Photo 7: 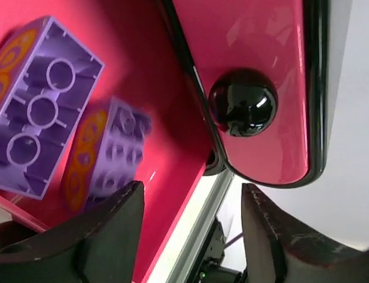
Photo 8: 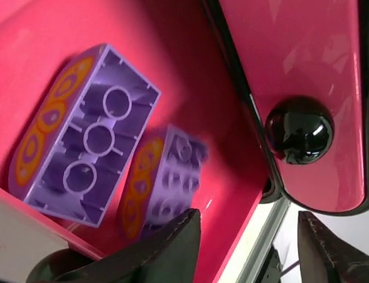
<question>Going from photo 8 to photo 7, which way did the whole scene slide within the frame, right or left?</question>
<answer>left</answer>
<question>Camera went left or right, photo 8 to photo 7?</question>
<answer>right</answer>
